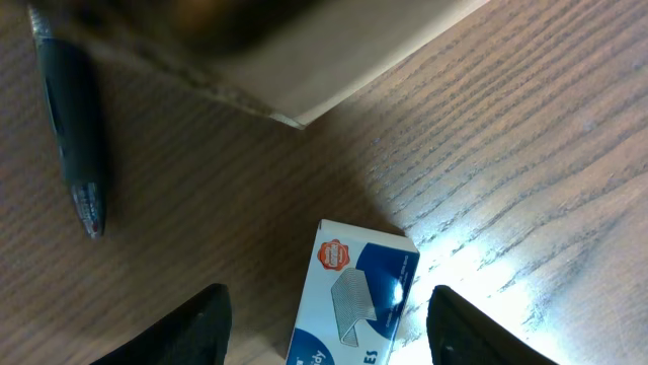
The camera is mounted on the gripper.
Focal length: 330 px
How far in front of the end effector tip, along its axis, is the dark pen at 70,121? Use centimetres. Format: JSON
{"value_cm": 2.1}
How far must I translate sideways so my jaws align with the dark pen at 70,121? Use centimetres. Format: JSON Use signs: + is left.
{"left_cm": 7.3}
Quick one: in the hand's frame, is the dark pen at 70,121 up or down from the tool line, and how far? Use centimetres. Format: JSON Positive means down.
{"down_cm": -4.7}
